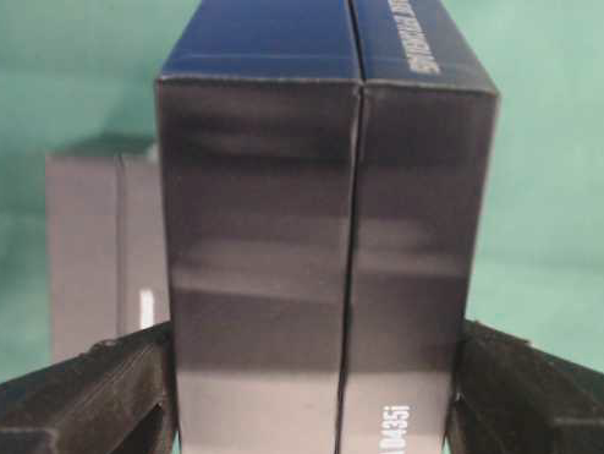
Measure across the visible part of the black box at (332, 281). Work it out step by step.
Actual span ≈ 4.6 cm
Edge pixels: (169, 281), (468, 281)
Span in pixels = 468 - 169 = 299 px
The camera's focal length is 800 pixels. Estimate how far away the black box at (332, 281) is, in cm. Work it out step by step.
Depth = focal length × actual span / span in pixels = 800 × 4.6 / 299 = 12.3 cm
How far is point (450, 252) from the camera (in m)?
0.119
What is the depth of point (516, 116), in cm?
42.5
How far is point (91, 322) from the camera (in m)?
0.361
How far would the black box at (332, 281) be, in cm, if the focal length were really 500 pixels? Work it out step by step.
Depth = focal length × actual span / span in pixels = 500 × 4.6 / 299 = 7.7 cm
